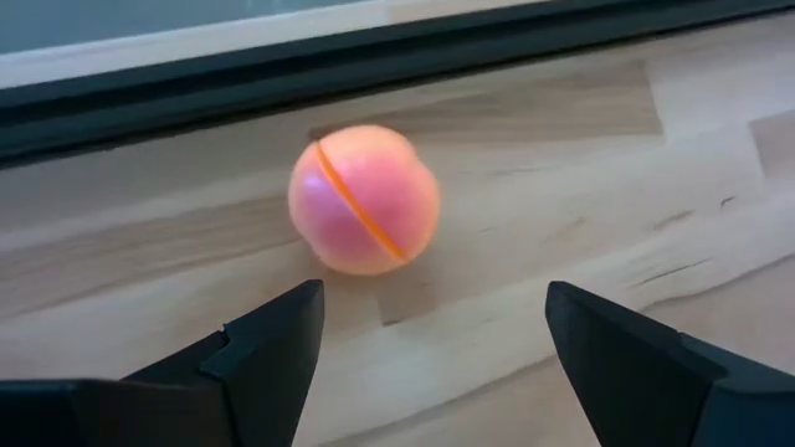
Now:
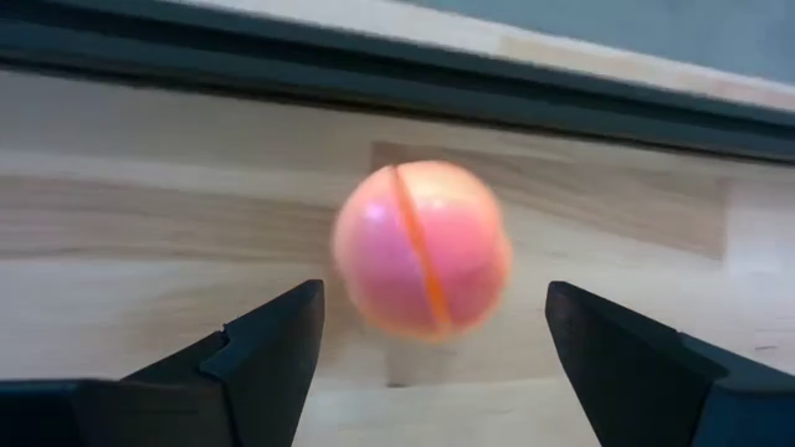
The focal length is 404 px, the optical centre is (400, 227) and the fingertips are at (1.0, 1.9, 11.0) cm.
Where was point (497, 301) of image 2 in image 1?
[430, 224]
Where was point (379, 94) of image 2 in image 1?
[295, 89]
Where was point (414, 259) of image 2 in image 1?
[350, 208]
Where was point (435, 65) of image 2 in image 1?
[332, 49]
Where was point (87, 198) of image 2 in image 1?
[103, 242]
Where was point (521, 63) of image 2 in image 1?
[405, 23]
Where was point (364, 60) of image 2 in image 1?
[275, 65]
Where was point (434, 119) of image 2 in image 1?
[357, 94]
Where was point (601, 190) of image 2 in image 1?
[524, 107]
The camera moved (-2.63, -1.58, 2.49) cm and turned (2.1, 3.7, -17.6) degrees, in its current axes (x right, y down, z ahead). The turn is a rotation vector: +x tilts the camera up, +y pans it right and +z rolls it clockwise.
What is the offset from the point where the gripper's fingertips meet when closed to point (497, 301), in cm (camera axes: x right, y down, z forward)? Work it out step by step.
Same point in image 1: (430, 224)
Lens distortion: small
Corrected for the turn = (430, 224) rotated by (-2.1, -3.7, 17.6) degrees = (402, 244)
Parallax in x = 402 - 497 = -95 px
Pixels from centre = 402 - 400 = 2 px
Depth = (focal length * move right - pixels from centre * move ahead) / parallax = (404 * (-2.63) - 2 * 2.49) / (-95) = (-1062.52 - 4.98) / (-95) = -1067.5 / (-95) = 11.2 cm
Right of the camera = (x - centre x) * depth / focal length = (497 - 400) * 11.2 / 404 = 2.7 cm
Down from the camera = (y - centre y) * depth / focal length = (301 - 227) * 11.2 / 404 = 2.1 cm
Offset = (right, down, depth) - fingertips = (2.7, 2.1, 11.2) - (1.0, 1.9, 11.0) = (1.7, 0.2, 0.2) cm
Between the fingers? yes
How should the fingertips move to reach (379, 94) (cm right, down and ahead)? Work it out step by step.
Same point in image 1: (295, 89)
Lens distortion: small
Corrected for the turn = (295, 89) rotated by (-2.1, -3.7, 17.6) degrees = (314, 74)
Parallax in x = 314 - 379 = -65 px
Pixels from centre = 314 - 400 = -86 px
Depth = (focal length * move right - pixels from centre * move ahead) / parallax = (404 * (-2.63) - (-86) * 2.49) / (-65) = (-1062.52 - (-214.14)) / (-65) = -848.38 / (-65) = 13.1 cm
Right of the camera = (x - centre x) * depth / focal length = (379 - 400) * 13.1 / 404 = -0.7 cm
Down from the camera = (y - centre y) * depth / focal length = (94 - 227) * 13.1 / 404 = -4.3 cm
Offset = (right, down, depth) - fingertips = (-0.7, -4.3, 13.1) - (1.0, 1.9, 11.0) = (-1.7, -6.2, 2.1) cm
Between the fingers? no
